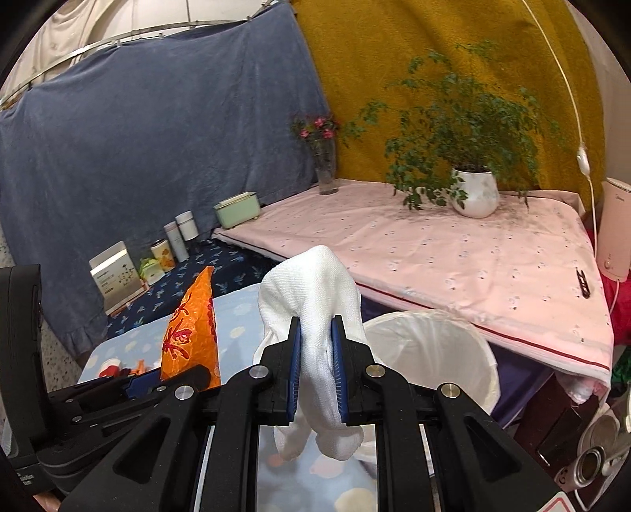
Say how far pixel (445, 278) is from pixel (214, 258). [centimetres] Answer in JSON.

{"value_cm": 87.5}

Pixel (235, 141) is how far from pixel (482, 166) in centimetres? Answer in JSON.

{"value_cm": 105.2}

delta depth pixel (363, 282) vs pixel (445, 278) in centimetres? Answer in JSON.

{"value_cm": 6.7}

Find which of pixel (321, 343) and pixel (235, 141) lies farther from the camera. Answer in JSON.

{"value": "pixel (235, 141)"}

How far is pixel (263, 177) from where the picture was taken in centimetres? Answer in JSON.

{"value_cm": 119.1}

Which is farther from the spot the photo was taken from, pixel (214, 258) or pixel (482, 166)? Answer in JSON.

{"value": "pixel (214, 258)"}

